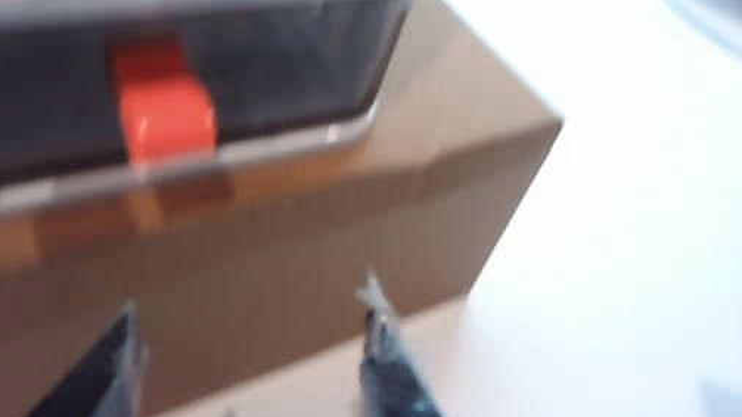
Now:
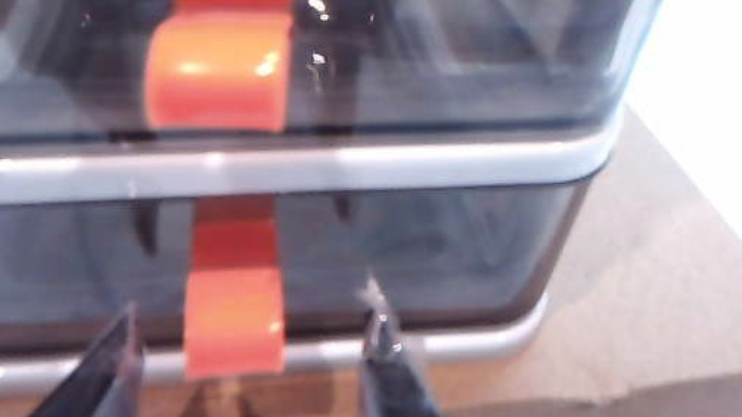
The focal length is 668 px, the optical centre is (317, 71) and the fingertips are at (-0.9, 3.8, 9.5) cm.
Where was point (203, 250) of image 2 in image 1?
[129, 70]
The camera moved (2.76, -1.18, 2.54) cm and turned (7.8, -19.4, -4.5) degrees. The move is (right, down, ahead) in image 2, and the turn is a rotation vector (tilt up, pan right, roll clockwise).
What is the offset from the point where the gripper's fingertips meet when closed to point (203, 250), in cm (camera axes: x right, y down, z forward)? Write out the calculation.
Match in image 1: (129, 70)
Lens distortion: small
With the camera's turn undone = (129, 70) rotated by (-7.8, 19.4, 4.5) degrees = (357, 155)
Parallax in x = 357 - 203 = 154 px
Pixels from centre = 357 - 317 = 40 px
Depth = (focal length * move right - pixels from centre * move ahead) / parallax = (668 * 2.76 - 40 * 2.54) / 154 = (1843.68 - 101.6) / 154 = 1742.08 / 154 = 11.3 cm
Right of the camera = (x - centre x) * depth / focal length = (203 - 317) * 11.3 / 668 = -1.9 cm
Down from the camera = (y - centre y) * depth / focal length = (250 - 71) * 11.3 / 668 = 3.0 cm
Offset = (right, down, depth) - fingertips = (-1.9, 3.0, 11.3) - (-0.9, 3.8, 9.5) = (-1.0, -0.8, 1.8) cm
Between the fingers? no
